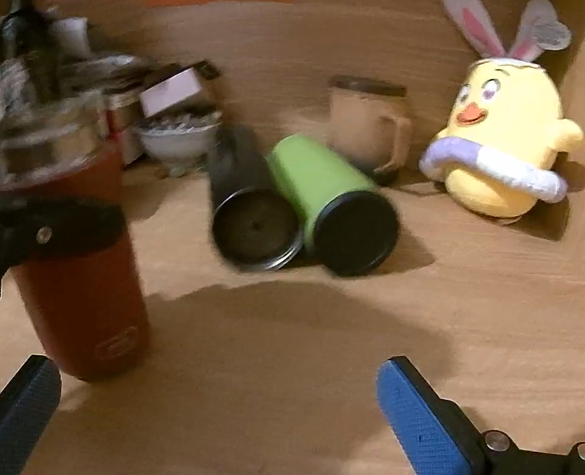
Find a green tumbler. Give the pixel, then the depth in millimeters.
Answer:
(332, 198), 239 millimeters

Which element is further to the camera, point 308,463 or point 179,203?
point 179,203

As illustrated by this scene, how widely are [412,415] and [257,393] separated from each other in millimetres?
100

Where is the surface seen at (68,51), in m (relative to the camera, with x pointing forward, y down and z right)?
(0.347, -0.225, -0.249)

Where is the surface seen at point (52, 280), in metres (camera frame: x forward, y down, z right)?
(0.129, 0.017, -0.095)

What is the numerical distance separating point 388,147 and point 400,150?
22mm

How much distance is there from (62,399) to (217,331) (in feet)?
0.312

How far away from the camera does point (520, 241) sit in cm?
34.4

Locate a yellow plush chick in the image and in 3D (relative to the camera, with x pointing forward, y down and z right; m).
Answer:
[503, 143], at (0.318, -0.090, 0.208)

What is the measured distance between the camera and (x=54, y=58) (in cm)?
31.9

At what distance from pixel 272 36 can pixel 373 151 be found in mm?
199

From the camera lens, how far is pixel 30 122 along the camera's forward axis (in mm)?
107

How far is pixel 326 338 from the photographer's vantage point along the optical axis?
0.211 m

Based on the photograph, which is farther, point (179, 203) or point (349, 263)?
point (179, 203)

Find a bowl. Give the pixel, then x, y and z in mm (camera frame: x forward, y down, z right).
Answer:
(179, 137), at (407, -116, -125)

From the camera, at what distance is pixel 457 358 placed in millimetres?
202

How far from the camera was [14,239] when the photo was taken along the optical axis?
0.286 feet

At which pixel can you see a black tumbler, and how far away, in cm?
(252, 210), 24.7 cm

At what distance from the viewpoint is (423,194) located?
42.1 centimetres

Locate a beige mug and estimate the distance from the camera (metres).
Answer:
(368,125), 0.385 metres

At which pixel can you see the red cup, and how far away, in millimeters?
(84,277), 134 millimeters

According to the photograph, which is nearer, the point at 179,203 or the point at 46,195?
the point at 46,195

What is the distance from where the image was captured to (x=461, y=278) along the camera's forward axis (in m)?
0.278
